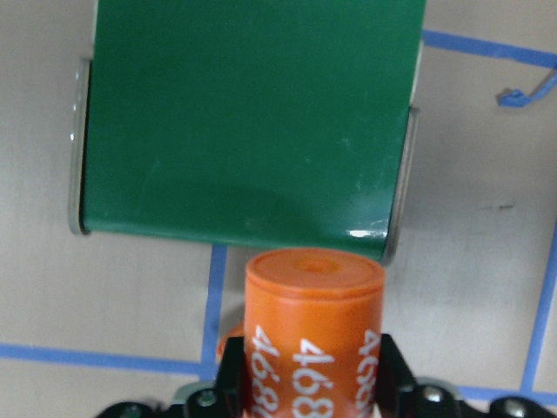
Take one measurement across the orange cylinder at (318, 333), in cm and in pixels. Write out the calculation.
Actual size ≈ 4.4 cm
Opposite edges: (244, 331), (379, 336)
Size in the image = √((379 − 244)² + (336 − 331)²) = 135 px
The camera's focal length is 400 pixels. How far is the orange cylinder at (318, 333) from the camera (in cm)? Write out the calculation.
Depth = focal length × actual size / size in the image = 400 × 4.4 / 135 = 13.0 cm
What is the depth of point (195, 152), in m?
0.19
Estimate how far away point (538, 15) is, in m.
0.27
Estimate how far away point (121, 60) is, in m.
0.18
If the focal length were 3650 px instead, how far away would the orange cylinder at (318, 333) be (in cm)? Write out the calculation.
Depth = focal length × actual size / size in the image = 3650 × 4.4 / 135 = 119.0 cm
